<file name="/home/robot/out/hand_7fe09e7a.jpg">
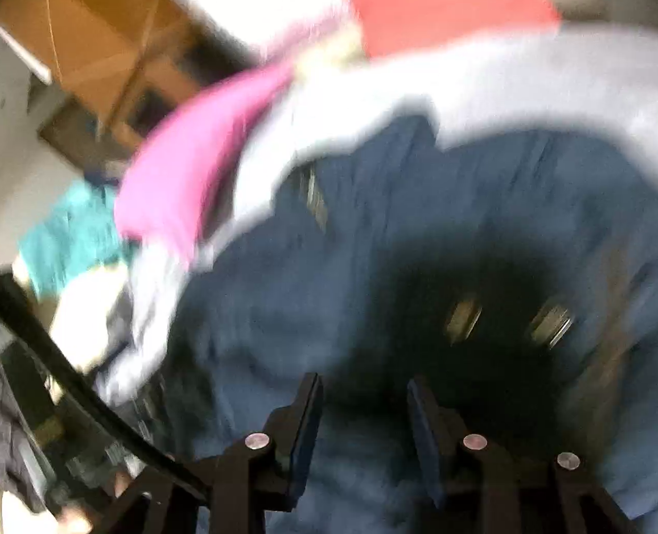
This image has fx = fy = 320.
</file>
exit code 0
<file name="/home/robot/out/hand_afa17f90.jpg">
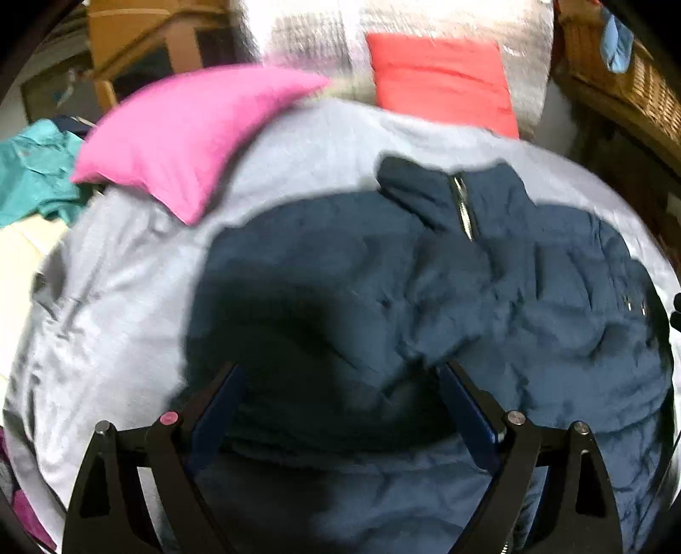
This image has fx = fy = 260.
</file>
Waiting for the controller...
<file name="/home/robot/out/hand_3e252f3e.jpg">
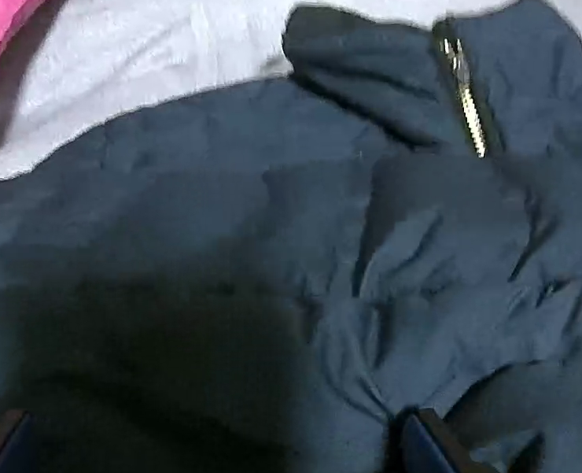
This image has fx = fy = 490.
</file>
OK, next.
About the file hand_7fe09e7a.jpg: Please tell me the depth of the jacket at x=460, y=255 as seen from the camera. 0.168 m
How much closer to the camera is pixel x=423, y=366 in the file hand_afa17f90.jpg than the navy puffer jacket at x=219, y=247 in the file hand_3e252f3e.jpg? 0.022 m
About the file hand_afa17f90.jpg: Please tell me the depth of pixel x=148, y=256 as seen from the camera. 0.285 m
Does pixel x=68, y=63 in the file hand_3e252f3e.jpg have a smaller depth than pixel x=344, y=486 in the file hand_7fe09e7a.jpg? no
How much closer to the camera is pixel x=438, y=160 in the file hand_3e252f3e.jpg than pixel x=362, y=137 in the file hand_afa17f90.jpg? 0.200 m
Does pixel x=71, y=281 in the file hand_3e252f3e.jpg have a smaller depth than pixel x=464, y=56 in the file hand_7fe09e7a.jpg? yes
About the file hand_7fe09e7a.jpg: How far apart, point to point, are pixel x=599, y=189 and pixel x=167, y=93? 0.982 m
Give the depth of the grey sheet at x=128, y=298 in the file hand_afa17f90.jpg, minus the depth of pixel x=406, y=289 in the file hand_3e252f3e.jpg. 0.096 m
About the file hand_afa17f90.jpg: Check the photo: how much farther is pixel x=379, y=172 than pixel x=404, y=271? 0.083 m
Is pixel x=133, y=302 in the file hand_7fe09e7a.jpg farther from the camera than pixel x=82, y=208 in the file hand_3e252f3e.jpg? yes
